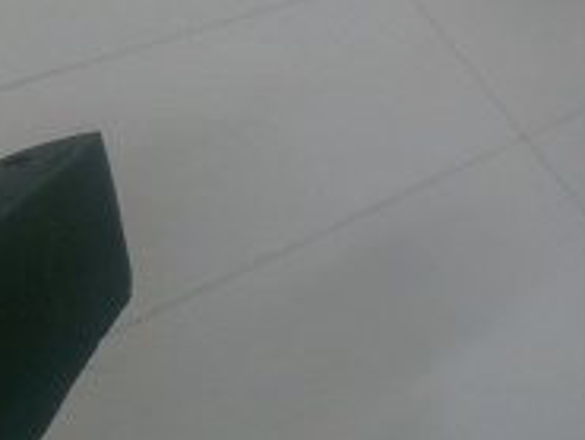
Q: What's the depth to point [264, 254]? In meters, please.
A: 0.217 meters
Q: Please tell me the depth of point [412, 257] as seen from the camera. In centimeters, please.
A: 21.8 centimeters
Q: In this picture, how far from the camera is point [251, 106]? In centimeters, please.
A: 24.4 centimeters
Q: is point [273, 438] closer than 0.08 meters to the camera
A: nope
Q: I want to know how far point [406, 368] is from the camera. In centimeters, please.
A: 20.0 centimeters
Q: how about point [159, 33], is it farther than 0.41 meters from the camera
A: nope
